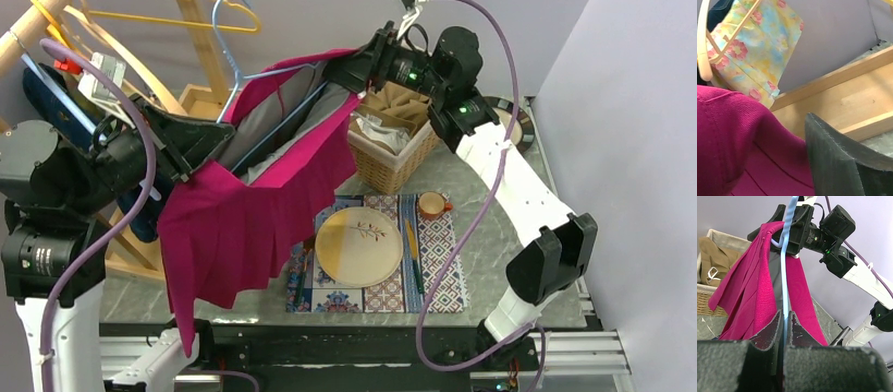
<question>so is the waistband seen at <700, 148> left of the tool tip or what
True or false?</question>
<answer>True</answer>
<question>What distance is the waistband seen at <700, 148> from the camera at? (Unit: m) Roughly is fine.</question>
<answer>Estimated at 0.10m.</answer>
